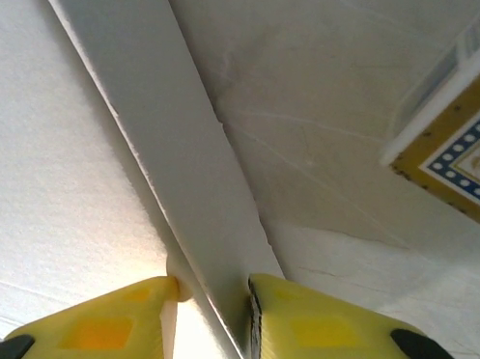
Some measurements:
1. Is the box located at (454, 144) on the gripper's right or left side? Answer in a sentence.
Aligning the TCP with the box located at (454, 144) requires a shift to the right.
